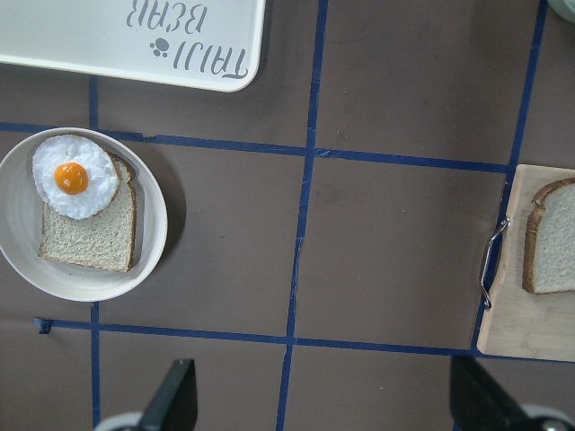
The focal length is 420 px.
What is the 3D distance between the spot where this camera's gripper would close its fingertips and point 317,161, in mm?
344

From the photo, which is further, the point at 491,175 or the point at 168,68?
the point at 491,175

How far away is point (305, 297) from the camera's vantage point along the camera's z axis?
51.8cm

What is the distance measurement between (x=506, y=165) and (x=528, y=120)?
5.5 centimetres

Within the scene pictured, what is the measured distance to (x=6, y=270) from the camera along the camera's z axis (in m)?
0.510

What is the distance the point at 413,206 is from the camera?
1.622 feet

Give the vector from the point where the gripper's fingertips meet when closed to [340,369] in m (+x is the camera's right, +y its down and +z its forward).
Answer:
(0.054, 0.142, 0.381)

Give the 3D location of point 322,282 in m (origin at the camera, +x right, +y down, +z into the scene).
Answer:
(0.040, 0.082, 0.514)

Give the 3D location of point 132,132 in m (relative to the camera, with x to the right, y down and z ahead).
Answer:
(-0.178, -0.094, 0.473)

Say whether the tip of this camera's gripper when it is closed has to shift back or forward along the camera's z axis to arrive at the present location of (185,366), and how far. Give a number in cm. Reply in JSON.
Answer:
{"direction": "back", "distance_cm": 2.2}

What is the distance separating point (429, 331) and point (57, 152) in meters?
0.486

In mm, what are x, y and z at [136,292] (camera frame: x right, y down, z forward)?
(-189, 95, 516)

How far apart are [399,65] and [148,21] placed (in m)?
0.275

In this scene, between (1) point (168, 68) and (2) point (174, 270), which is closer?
(1) point (168, 68)

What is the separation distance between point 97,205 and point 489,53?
464mm

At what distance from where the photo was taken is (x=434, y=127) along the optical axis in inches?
18.67

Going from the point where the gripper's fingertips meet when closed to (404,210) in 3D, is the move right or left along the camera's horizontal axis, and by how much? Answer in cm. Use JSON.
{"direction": "right", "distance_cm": 12.5}

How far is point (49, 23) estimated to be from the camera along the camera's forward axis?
17.48 inches

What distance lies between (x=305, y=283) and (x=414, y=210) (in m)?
0.157

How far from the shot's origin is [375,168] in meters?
0.484

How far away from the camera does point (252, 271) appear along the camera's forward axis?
511mm

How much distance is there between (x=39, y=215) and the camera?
492mm

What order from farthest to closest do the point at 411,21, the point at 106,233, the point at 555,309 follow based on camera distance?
the point at 555,309 > the point at 106,233 > the point at 411,21

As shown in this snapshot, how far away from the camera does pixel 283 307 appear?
20.51 inches

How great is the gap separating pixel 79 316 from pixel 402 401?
0.430 m

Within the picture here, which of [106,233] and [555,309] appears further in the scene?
[555,309]

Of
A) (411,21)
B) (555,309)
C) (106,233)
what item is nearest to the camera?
(411,21)
